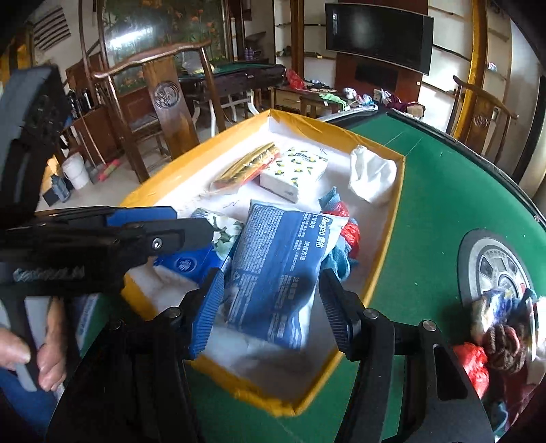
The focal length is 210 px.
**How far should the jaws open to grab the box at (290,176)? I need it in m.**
0.054 m

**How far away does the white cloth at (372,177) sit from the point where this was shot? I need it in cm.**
21.2 cm

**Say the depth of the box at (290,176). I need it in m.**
0.223 m

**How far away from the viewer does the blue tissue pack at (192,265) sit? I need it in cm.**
15.1 cm

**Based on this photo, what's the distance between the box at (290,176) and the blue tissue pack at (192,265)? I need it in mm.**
137 mm

